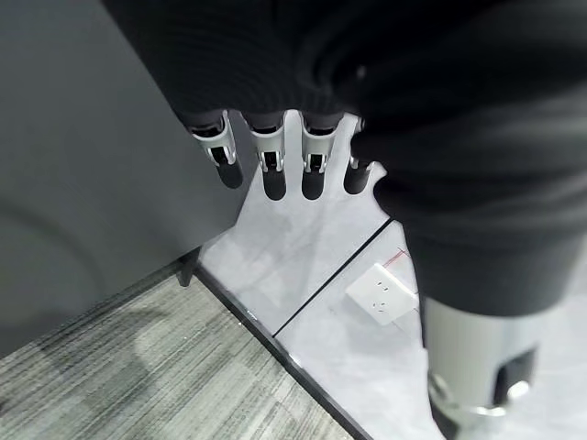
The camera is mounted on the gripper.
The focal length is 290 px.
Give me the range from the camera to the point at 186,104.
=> approximately 80 mm
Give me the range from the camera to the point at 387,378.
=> approximately 499 mm
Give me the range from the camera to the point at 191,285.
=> approximately 690 mm
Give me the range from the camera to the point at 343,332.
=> approximately 514 mm
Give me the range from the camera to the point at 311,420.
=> approximately 624 mm
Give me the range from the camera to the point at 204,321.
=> approximately 654 mm
